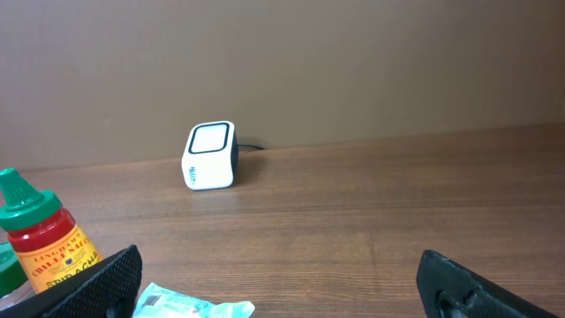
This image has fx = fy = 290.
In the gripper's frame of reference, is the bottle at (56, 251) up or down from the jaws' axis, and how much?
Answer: 9.6 cm down.
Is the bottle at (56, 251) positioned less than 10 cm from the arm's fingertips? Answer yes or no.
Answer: No.
